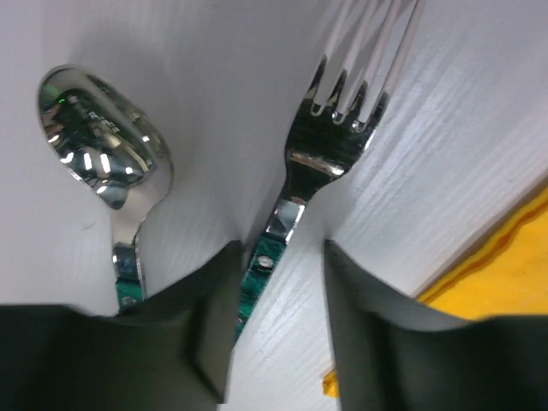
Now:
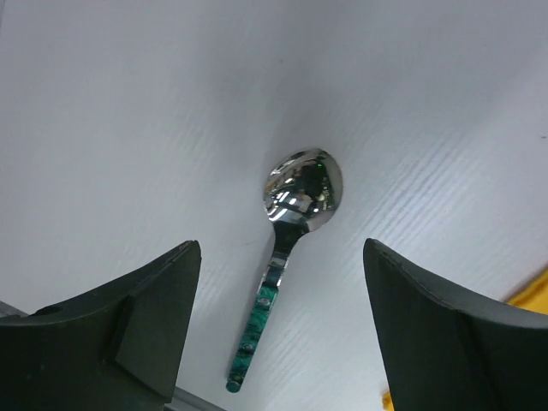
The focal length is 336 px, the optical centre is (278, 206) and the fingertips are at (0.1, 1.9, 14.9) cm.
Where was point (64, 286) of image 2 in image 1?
out of view
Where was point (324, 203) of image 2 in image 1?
[137, 157]
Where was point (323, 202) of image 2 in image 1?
[132, 155]
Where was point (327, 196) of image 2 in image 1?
[131, 147]
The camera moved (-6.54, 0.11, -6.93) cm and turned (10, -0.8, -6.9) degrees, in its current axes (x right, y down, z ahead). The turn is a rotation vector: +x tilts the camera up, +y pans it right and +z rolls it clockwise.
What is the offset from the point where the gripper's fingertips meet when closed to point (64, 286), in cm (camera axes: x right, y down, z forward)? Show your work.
Same point in image 1: out of view, so can't triangulate
Depth by eye ≈ 25.1 cm
Right of the camera ≈ -16.2 cm
Down from the camera ≈ 6.1 cm
Offset = (right, down, depth) − fingertips = (-16.2, 6.1, 25.1) − (0.1, 1.9, 14.9) = (-16.3, 4.2, 10.2) cm
Between the fingers? no
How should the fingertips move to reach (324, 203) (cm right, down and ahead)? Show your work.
Same point in image 1: (137, 157)
Lens distortion: small
Corrected for the turn = (137, 157) rotated by (-10, 0.8, 6.9) degrees = (148, 200)
Disparity in x = 148 − 324 = -176 px
Pixels from centre = 148 − 278 = -130 px
Depth = (focal length × move right − pixels from centre × move ahead) / disparity = (336 × (-6.54) − (-130) × (-6.93)) / (-176) = (-2197.44 − 900.9) / (-176) = -3098.34 / (-176) = 17.6 cm
Right of the camera = (x − centre x) × depth / focal length = (324 − 278) × 17.6 / 336 = 2.4 cm
Down from the camera = (y − centre y) × depth / focal length = (203 − 206) × 17.6 / 336 = -0.2 cm
Offset = (right, down, depth) − fingertips = (2.4, -0.2, 17.6) − (0.1, 1.9, 14.9) = (2.3, -2.1, 2.7) cm
Between the fingers? no
